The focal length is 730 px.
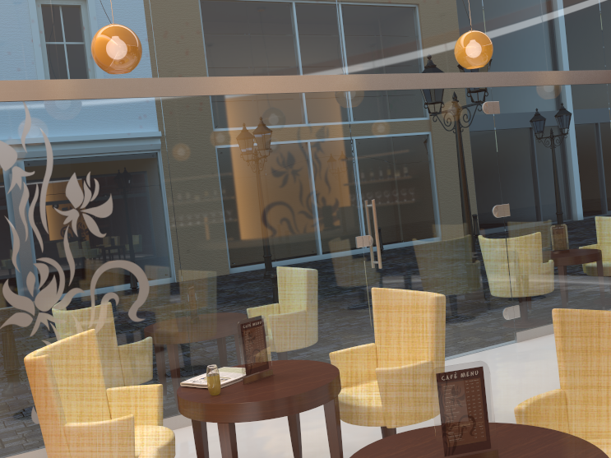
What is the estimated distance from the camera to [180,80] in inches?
219

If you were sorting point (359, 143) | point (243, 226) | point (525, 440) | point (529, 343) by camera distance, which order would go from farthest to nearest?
point (529, 343), point (359, 143), point (243, 226), point (525, 440)

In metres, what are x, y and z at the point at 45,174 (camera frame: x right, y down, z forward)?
(-1.81, -0.38, 5.10)

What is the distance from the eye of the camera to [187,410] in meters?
3.65

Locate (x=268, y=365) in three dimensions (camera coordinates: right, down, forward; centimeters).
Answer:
(-20, 74, 397)

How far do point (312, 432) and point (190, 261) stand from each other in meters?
1.58

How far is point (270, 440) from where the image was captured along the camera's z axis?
16.4ft

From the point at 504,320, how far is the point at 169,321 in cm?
334

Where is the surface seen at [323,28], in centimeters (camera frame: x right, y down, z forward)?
(15, -170, 617)

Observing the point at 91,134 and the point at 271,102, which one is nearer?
the point at 91,134

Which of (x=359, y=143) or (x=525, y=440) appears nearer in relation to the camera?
(x=525, y=440)

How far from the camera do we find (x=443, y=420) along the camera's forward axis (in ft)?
7.83

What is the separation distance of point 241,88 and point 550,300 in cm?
383

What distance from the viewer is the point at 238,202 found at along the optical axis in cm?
578

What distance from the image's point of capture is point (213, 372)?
3662 millimetres

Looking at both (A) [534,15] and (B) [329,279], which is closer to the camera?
(B) [329,279]

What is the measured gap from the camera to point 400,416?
3.88 metres

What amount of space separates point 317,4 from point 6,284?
3.32 metres

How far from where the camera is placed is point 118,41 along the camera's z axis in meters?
4.27

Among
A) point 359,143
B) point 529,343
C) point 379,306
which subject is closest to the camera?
point 379,306

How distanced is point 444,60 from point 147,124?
290 centimetres

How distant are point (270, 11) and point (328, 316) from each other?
257cm

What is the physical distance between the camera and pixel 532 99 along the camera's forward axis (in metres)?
7.27
